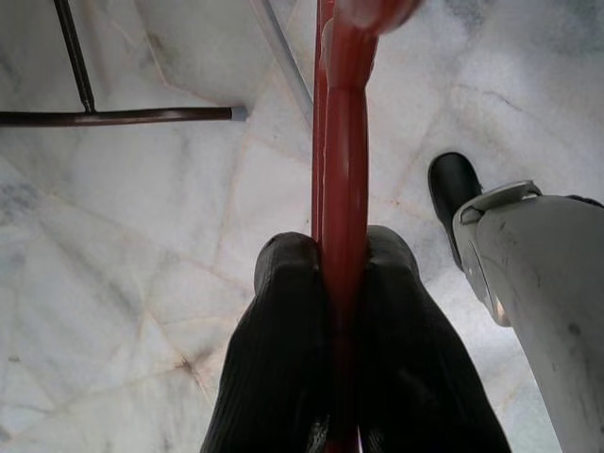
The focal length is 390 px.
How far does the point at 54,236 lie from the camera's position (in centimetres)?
81.5

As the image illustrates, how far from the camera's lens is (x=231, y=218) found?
0.690 m

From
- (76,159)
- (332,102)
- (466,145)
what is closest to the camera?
(332,102)

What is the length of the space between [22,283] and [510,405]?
1.026 m

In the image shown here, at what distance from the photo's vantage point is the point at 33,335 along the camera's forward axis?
880mm

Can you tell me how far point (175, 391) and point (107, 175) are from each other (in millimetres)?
469

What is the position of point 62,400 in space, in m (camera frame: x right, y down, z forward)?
(-0.573, 0.407, 0.895)

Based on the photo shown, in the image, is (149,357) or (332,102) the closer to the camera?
(332,102)

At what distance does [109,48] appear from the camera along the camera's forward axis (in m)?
0.677

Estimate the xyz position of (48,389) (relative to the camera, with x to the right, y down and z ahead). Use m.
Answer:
(-0.608, 0.382, 0.898)

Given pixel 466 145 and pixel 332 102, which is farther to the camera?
pixel 466 145

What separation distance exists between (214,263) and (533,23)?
63.2 cm

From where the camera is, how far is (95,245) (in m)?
0.786

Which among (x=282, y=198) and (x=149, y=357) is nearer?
(x=282, y=198)

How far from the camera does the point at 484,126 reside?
567 mm

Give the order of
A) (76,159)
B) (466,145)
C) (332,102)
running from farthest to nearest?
1. (76,159)
2. (466,145)
3. (332,102)

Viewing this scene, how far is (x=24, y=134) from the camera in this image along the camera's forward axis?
792 millimetres

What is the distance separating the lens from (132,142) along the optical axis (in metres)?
0.708

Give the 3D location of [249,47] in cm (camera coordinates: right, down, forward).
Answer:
(-9.2, -29.2, 61.7)

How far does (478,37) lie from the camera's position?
54.5cm

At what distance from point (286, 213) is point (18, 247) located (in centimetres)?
63.6

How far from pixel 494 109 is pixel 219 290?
1.828 ft

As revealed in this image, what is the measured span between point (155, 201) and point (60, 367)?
493mm
